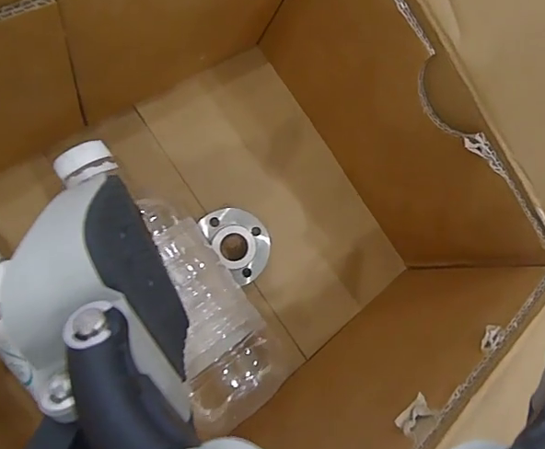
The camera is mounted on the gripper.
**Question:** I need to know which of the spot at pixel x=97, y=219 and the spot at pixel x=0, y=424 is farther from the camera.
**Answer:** The more distant is the spot at pixel x=0, y=424.

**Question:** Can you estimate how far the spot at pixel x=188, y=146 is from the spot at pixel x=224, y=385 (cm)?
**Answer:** Somewhere around 16.5 cm.

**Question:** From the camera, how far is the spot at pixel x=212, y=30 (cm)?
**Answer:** That's 28.0 cm.

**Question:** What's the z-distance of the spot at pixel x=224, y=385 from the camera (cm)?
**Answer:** 30.6 cm, roughly.

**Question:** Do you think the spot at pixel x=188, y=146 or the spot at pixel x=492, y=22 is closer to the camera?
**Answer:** Pretty sure it's the spot at pixel x=492, y=22.

